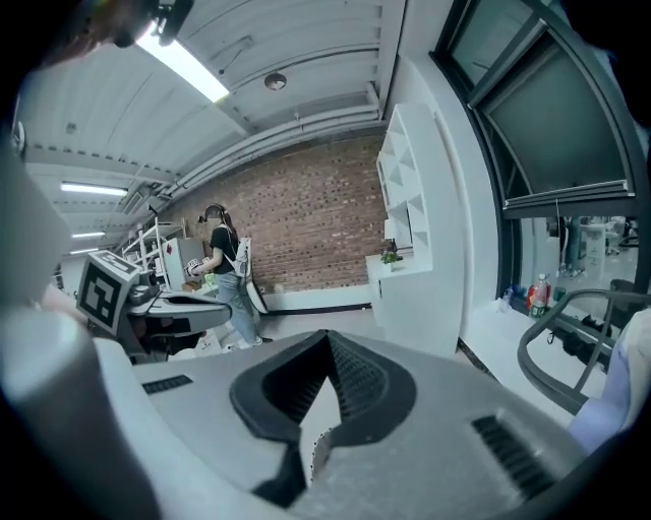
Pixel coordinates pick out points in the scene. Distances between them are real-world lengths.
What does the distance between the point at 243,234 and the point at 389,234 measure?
2.086 metres

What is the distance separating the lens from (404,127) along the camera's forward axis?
2.546 ft

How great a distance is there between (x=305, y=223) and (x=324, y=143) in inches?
46.16

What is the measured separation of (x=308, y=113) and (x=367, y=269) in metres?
2.267

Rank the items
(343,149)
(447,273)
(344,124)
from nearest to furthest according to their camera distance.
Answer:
(447,273) → (344,124) → (343,149)

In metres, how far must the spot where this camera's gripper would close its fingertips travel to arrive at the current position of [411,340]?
1.166

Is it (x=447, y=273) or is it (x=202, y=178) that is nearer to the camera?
(x=447, y=273)

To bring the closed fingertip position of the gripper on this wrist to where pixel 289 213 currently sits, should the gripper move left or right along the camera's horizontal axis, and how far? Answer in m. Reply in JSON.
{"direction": "left", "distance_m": 0.555}

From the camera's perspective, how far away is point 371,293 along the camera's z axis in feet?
5.814

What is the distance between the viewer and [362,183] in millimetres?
1881

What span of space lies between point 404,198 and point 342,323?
60.70 inches

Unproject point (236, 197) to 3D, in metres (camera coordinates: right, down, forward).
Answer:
(-1.483, -0.935, 2.158)

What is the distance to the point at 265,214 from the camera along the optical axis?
2124 mm

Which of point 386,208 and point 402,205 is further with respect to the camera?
point 386,208

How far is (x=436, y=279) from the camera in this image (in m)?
0.870

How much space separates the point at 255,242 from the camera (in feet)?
7.245

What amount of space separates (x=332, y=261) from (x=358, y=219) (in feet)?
2.147

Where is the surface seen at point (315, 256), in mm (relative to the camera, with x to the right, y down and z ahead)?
(-190, 4, 2103)

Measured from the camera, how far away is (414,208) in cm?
108.1

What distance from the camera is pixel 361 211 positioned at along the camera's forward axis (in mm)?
1935

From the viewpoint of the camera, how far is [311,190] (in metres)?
1.987

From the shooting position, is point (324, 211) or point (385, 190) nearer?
point (385, 190)

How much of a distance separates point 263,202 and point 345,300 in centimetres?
183.2

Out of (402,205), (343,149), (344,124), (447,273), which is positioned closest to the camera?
(447,273)

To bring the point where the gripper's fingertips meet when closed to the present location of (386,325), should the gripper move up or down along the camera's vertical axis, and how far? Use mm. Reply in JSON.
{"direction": "down", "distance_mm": 418}

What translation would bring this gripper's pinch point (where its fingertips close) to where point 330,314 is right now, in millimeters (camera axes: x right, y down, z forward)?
(12, 761, 1969)

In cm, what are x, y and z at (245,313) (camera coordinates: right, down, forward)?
(-89.8, 61.2, 147.8)
